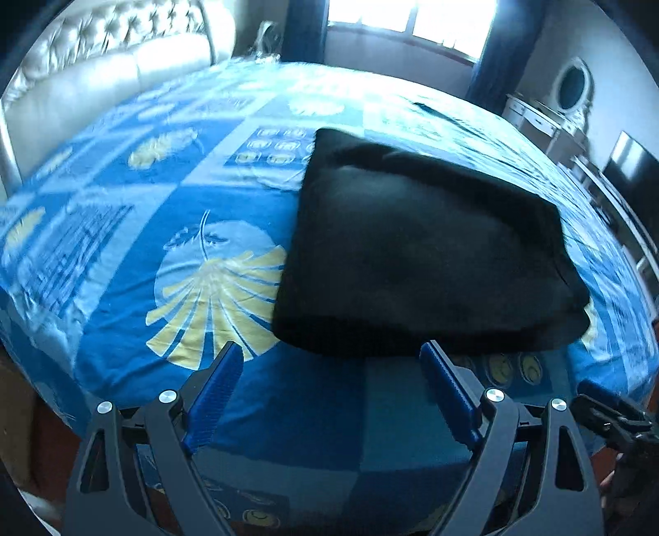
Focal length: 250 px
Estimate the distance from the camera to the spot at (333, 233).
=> 151 mm
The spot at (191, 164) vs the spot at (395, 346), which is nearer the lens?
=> The spot at (395, 346)
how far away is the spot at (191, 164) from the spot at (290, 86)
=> 569 mm
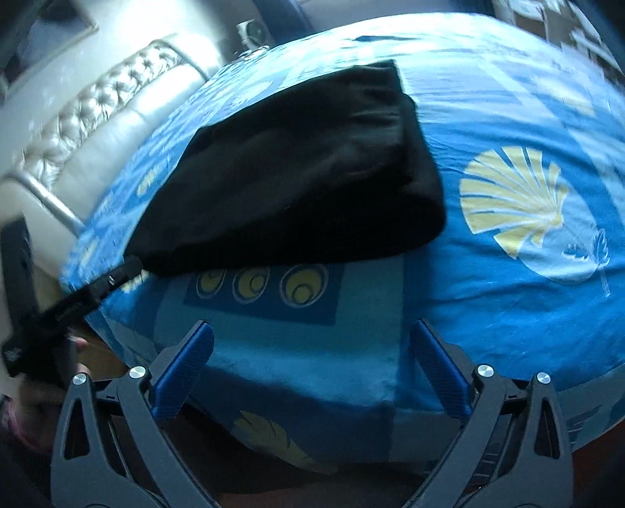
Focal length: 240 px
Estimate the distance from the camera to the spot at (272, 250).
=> 165 mm
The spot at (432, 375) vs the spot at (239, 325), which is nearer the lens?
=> The spot at (432, 375)
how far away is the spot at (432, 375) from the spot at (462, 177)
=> 153 mm
